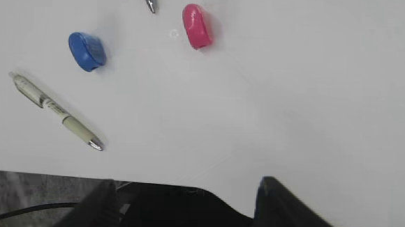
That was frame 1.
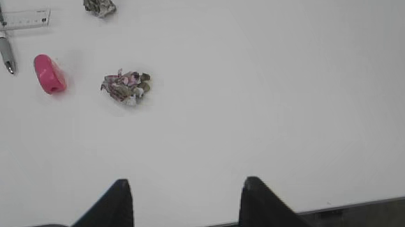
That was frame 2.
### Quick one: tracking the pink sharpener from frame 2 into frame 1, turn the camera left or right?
Right.

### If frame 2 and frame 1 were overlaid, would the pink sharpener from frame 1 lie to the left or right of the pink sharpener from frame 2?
Right.

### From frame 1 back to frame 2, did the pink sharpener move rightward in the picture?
No.

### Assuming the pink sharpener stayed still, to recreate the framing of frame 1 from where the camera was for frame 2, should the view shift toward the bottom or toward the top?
Toward the bottom.

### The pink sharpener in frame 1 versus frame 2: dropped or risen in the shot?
Risen.

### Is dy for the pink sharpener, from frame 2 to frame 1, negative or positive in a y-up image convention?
Positive.

